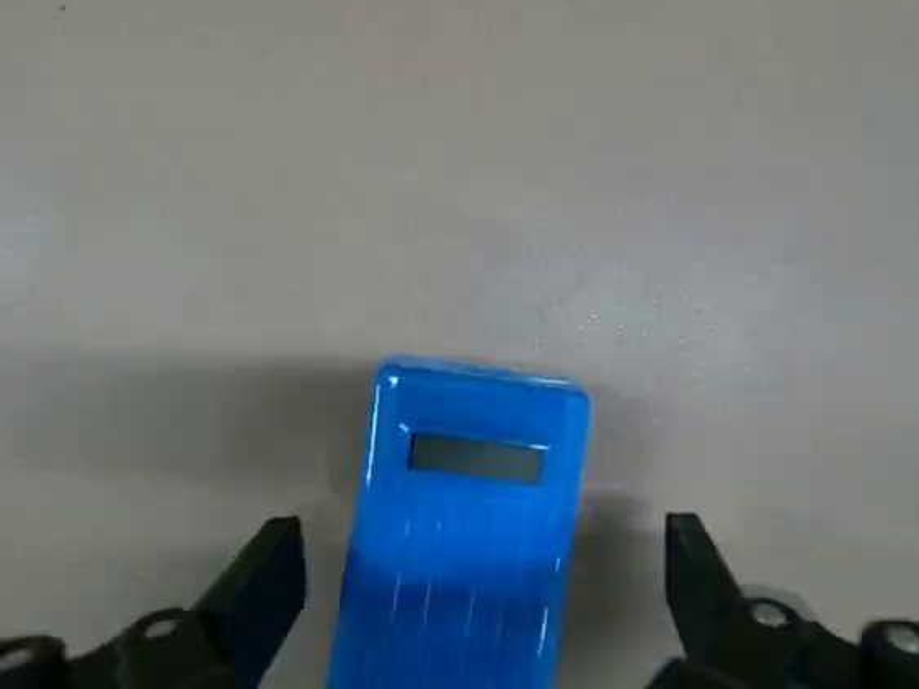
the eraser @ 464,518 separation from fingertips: 13 millimeters
